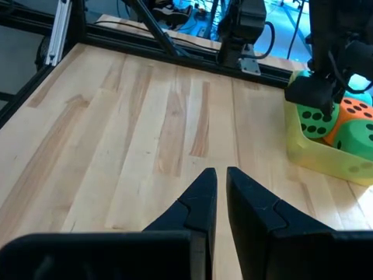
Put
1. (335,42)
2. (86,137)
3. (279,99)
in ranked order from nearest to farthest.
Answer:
(335,42)
(86,137)
(279,99)

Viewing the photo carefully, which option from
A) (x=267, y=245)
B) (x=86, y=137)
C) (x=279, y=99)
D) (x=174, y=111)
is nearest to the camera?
(x=267, y=245)

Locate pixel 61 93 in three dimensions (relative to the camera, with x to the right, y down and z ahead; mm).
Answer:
(-224, -83, 469)

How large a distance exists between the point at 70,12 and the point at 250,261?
24.31 inches

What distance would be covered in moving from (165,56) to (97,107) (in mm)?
229

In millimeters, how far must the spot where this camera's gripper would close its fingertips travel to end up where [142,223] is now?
249

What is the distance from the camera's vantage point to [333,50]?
350 mm

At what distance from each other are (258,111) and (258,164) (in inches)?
6.19

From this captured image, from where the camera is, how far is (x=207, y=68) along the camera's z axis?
24.40 inches

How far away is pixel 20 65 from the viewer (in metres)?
1.836

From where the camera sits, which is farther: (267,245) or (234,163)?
(234,163)

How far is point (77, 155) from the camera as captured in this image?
38.3cm

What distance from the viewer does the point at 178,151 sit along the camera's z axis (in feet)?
1.395

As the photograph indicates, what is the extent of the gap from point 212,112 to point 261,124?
0.105 meters

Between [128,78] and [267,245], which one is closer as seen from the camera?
[267,245]

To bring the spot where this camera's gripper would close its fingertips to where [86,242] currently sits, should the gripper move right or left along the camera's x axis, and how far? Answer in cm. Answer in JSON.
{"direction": "left", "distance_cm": 3.1}

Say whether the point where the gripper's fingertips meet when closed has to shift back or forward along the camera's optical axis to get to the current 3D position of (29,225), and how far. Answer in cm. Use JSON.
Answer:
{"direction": "forward", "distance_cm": 19.4}

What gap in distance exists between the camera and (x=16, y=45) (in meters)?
2.001

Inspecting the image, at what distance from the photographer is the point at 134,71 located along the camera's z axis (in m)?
0.563

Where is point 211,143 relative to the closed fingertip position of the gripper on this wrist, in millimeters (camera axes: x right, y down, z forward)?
(27, -12, 345)

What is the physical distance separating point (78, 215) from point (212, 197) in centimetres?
29.2

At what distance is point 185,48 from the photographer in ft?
2.107

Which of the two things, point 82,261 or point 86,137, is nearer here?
point 82,261

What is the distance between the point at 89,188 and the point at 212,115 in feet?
0.883

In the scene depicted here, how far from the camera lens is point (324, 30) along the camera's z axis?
0.338m

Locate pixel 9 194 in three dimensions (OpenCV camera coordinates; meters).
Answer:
(-0.218, 0.067, 0.325)

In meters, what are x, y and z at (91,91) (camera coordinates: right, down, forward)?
(-0.177, -0.090, 0.488)
